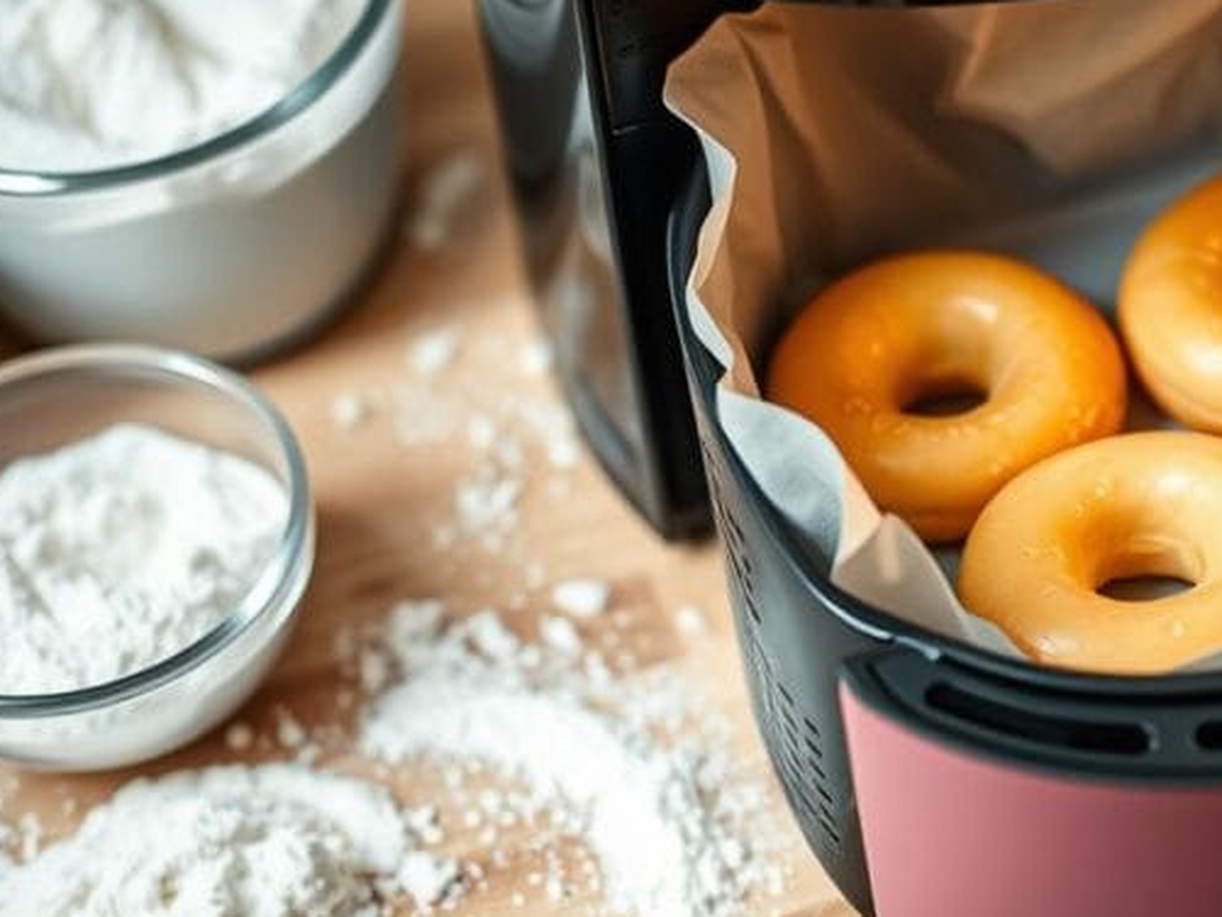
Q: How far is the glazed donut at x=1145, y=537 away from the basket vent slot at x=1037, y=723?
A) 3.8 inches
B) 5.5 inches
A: B
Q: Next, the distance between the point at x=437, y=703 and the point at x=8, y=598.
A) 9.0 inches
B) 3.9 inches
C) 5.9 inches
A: B
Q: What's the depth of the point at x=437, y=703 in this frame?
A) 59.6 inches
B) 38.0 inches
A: B
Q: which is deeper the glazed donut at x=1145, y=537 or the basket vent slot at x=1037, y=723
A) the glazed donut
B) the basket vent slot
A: A
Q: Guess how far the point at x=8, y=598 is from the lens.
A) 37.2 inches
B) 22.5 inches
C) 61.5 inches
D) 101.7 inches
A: A
